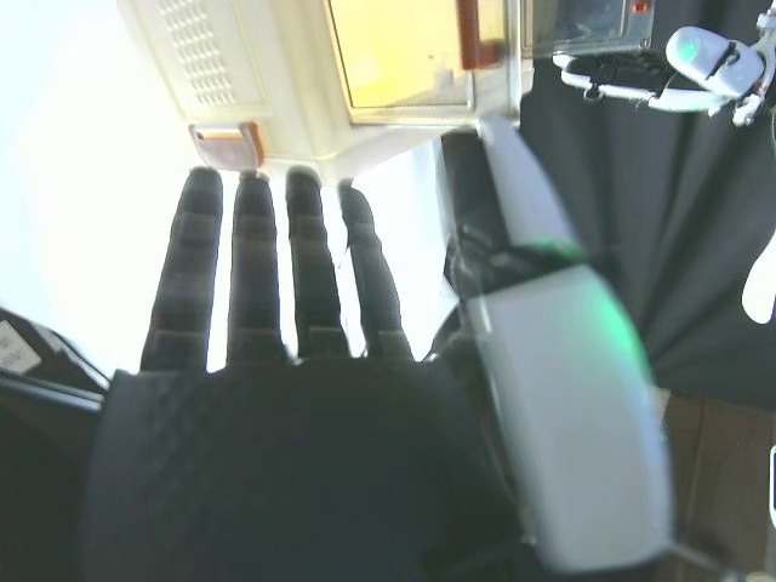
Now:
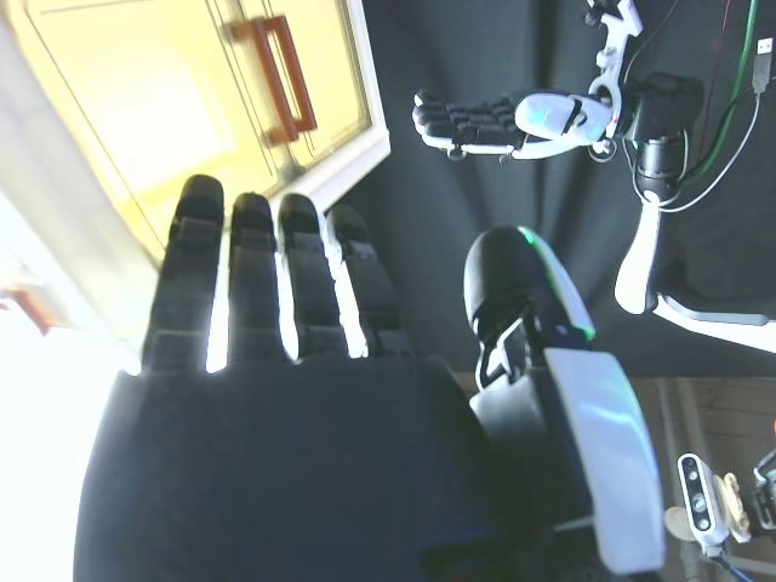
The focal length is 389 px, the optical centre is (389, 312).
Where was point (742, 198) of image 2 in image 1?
out of view
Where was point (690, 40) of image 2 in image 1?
out of view
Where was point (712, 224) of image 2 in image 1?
out of view
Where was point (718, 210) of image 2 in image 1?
out of view
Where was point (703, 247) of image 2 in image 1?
out of view
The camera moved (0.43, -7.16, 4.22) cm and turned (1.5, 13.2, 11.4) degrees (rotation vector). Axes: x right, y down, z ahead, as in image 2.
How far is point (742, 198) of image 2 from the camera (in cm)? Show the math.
In image 1: out of view, so can't triangulate
Estimated depth ≈ 68.9 cm
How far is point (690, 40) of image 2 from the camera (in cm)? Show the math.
In image 1: out of view, so can't triangulate
Estimated depth ≈ 58.2 cm
